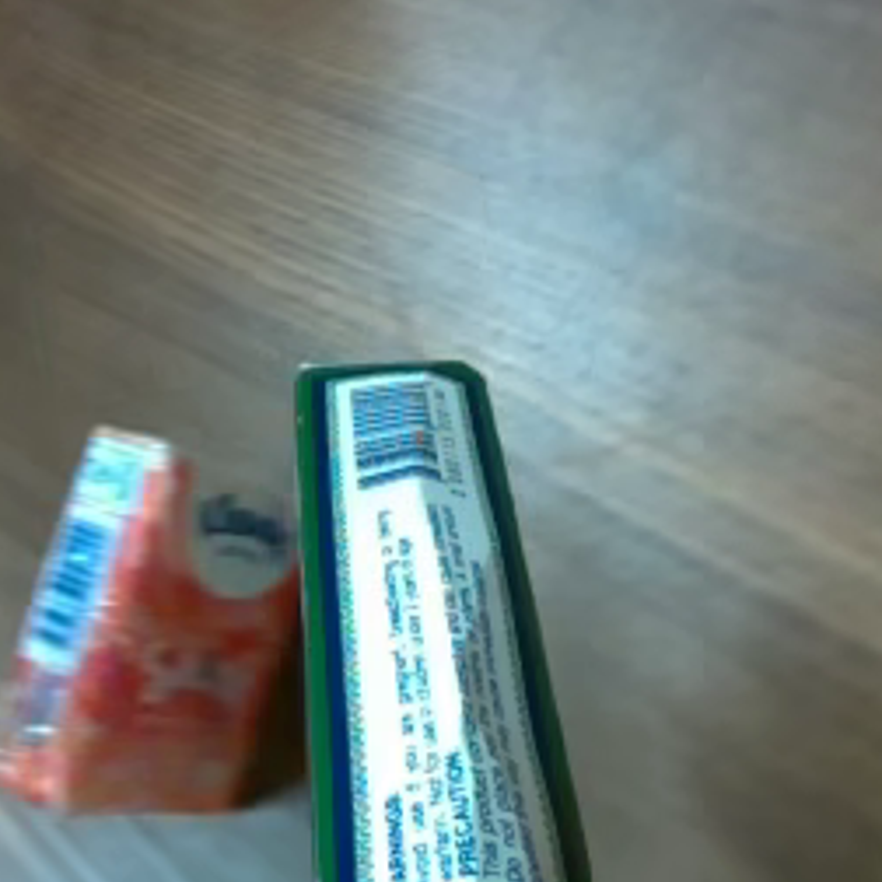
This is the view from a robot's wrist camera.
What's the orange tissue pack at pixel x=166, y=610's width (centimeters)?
~5.2 cm
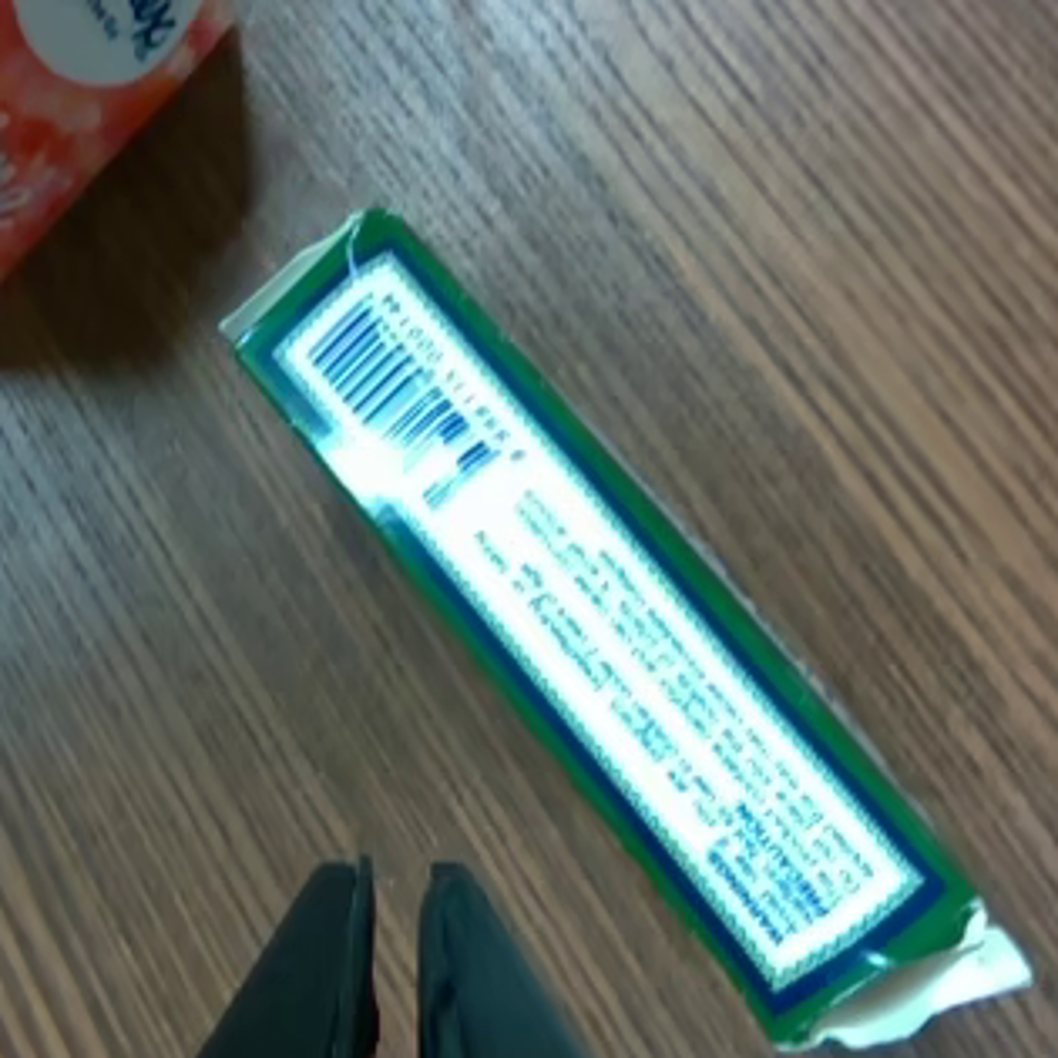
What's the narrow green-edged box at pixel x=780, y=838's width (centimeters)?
~2.4 cm
